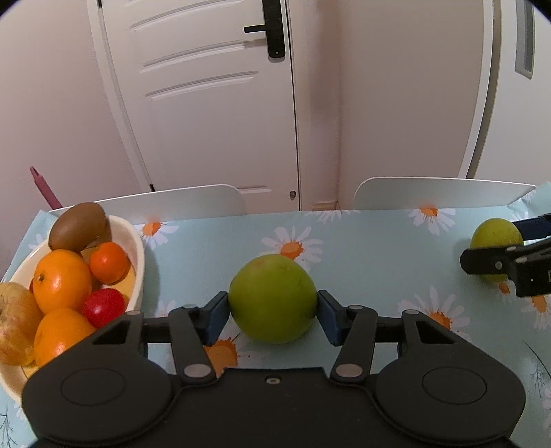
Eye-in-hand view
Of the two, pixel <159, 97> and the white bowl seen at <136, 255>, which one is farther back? pixel <159, 97>
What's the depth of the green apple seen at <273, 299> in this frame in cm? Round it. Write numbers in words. thirteen centimetres
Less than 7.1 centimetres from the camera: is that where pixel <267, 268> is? no
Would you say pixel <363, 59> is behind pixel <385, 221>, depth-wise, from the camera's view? yes
